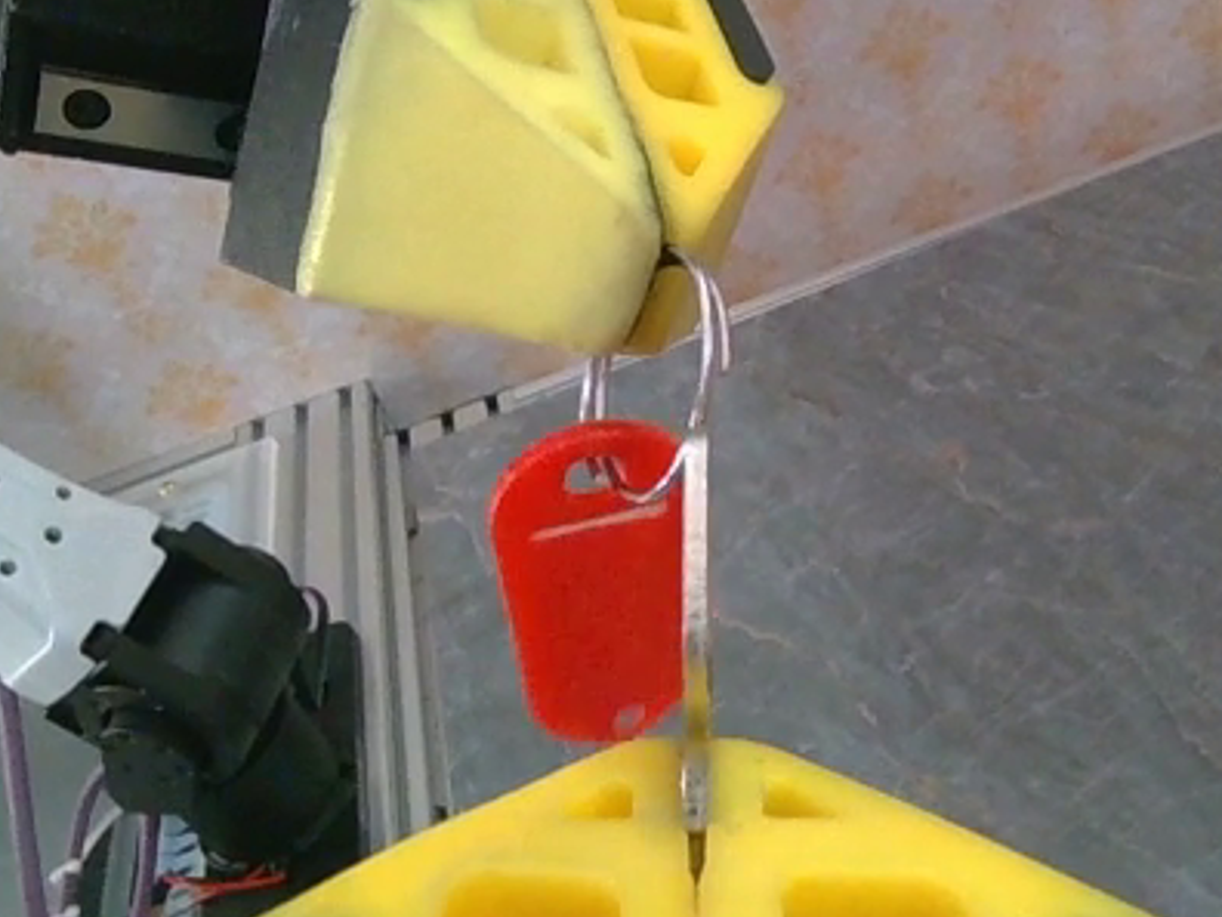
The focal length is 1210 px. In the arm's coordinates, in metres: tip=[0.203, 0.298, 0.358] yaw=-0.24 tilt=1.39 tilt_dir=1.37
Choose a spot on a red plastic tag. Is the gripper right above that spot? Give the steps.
Red plastic tag: at (600, 582)
Spot straight below the gripper: below the image
Gap right in the image: about -0.009 m
Gap up in the image: about 0.020 m
Image right, in the arm's axes = (cos(yaw), sin(yaw)) = (cos(-0.24), sin(-0.24)) = (0.971, -0.238)
Image up, in the arm's axes = (-sin(yaw), cos(yaw)) = (0.238, 0.971)
Move = gap right * image right + gap up * image up = -0.009 * (0.971, -0.238) + 0.020 * (0.238, 0.971) = (-0.004, 0.022) m
Target = tip + move = (0.203, 0.298) + (-0.004, 0.022) = (0.199, 0.320) m
Distance to move = sqrt((-0.004)^2 + 0.022^2) = 0.022 m
Lined up (within 0.02 m)? 0.022 >= 0.02, so no
